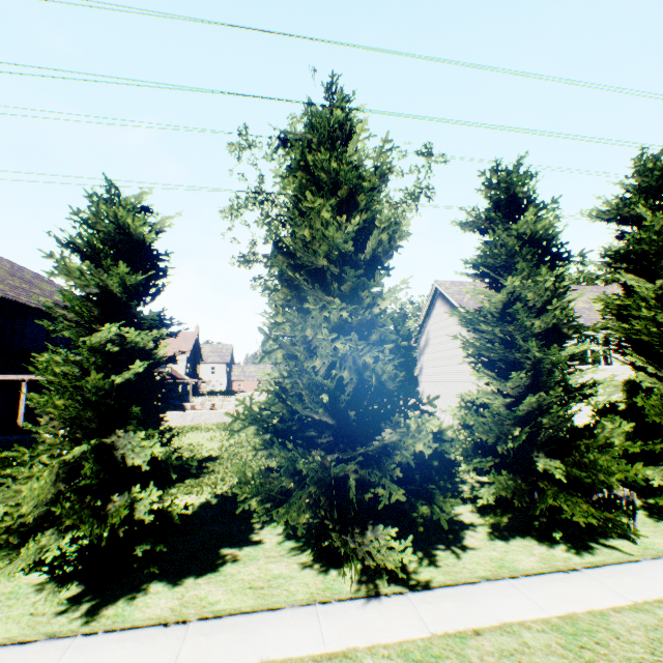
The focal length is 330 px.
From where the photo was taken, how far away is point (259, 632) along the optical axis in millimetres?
5551

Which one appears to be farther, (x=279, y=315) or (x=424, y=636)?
(x=279, y=315)

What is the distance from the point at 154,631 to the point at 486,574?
254 inches

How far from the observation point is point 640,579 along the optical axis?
22.3 feet

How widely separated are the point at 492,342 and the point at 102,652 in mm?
10524

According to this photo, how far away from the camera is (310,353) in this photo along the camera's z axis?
27.0 ft

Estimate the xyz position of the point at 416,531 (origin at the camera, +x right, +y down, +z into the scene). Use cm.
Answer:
(240, 562, 930)

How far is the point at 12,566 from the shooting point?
5.88 metres

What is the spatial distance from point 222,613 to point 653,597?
26.4 ft

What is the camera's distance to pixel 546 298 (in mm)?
8797

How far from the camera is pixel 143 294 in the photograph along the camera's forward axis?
8.22m

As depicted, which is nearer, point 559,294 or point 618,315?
point 559,294

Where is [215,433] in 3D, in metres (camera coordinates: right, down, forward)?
(-6.70, 5.92, 19.22)

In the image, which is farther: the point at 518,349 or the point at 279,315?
the point at 518,349

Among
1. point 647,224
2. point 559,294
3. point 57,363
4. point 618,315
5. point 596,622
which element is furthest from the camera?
point 618,315

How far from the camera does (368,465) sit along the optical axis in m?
7.85

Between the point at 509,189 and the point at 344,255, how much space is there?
557 cm

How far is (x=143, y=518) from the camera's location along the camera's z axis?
256 inches

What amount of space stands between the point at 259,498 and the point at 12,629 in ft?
15.0

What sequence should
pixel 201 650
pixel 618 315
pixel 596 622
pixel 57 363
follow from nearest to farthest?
pixel 201 650 → pixel 596 622 → pixel 57 363 → pixel 618 315

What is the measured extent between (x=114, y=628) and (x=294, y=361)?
5661 millimetres

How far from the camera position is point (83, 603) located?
6.52 metres

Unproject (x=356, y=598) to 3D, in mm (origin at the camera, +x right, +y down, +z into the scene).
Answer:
(488, 5133, 6379)
